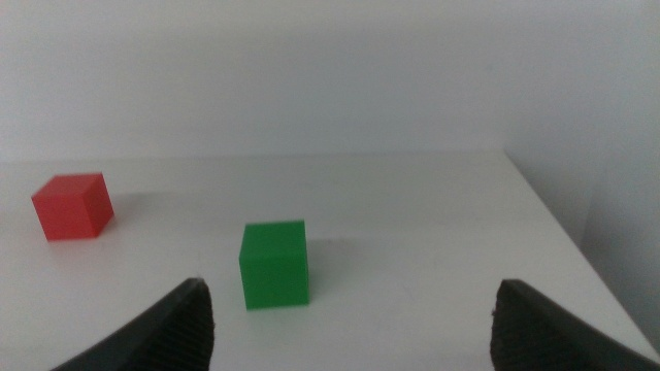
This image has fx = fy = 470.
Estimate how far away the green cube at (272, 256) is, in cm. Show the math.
Actual size ≈ 6.9 cm
Edges: (270, 222), (276, 306)
Size in the image = √((276 − 270)² + (306 − 222)²) = 84 px
Depth = focal length × actual size ÷ size in the image = 470 × 6.9 ÷ 84 = 38.6 cm
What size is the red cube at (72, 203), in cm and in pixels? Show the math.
Actual size ≈ 6.9 cm
Edges: (70, 174), (75, 238)
Size in the image = √((75 − 70)² + (238 − 174)²) = 64 px
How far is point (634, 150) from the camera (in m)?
0.599
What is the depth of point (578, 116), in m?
0.638
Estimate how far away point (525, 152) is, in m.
0.669
